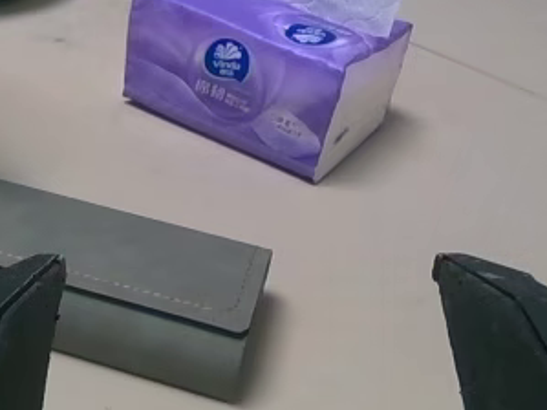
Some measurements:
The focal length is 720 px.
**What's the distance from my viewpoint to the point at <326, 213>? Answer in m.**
0.339 meters

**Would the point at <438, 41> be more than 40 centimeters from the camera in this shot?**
Yes

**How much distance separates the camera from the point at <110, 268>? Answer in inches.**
9.3 inches

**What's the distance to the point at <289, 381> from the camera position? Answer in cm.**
24.6 centimeters

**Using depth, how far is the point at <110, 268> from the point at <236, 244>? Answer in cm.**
4.8 centimeters

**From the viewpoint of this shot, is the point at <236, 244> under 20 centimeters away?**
No

